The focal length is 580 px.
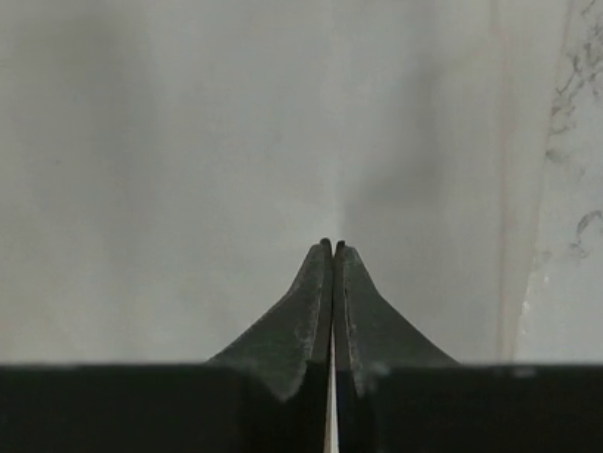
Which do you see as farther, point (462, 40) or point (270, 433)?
point (462, 40)

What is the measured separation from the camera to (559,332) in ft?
0.584

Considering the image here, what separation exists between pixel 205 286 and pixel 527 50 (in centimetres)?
12.0

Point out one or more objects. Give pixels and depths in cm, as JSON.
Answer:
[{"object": "off-white t-shirt", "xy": [214, 89], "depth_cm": 17.0}]

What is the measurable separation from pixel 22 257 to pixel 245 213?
76 millimetres

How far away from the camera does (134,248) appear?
0.186 m

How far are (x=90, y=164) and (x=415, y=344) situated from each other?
132mm

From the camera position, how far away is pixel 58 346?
0.648 feet

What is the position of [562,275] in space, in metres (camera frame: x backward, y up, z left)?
(-0.174, -0.015, -0.080)

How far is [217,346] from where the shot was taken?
0.188m

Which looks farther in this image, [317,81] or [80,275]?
[80,275]

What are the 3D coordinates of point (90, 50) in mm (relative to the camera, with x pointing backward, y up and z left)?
(-173, 53, 63)

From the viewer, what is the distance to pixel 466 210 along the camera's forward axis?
0.553 feet

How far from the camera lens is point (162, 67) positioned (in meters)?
0.170

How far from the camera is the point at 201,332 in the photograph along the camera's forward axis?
18.8cm

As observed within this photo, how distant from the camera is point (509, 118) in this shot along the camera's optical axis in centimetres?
16.3

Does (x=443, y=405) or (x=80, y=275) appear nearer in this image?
(x=443, y=405)

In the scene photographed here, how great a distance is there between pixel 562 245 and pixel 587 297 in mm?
18
